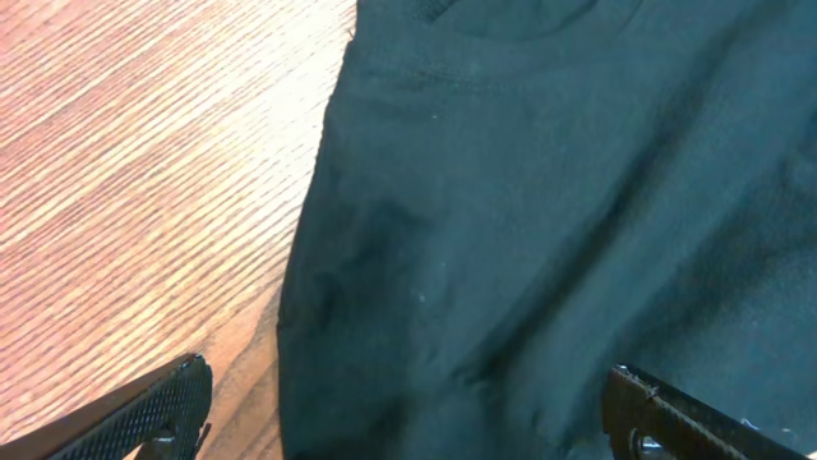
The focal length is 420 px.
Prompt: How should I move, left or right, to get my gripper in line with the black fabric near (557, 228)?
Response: right

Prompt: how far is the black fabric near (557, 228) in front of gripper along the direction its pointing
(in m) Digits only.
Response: 0.113

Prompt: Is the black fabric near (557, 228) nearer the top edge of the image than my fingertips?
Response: yes

